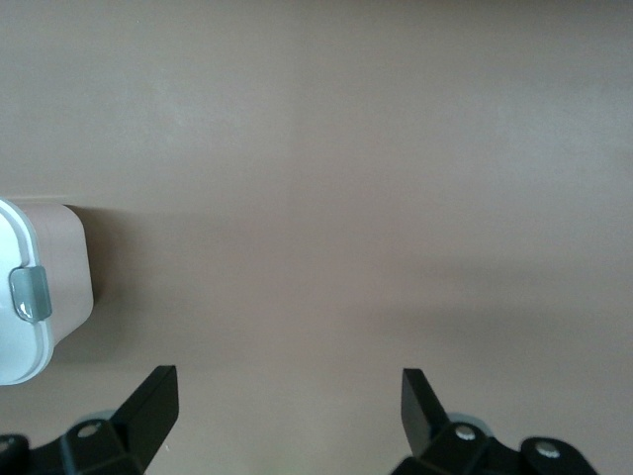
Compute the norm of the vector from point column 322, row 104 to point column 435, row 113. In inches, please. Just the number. 6.3
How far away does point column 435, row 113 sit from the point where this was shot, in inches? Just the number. 21.4
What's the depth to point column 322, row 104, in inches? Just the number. 21.5
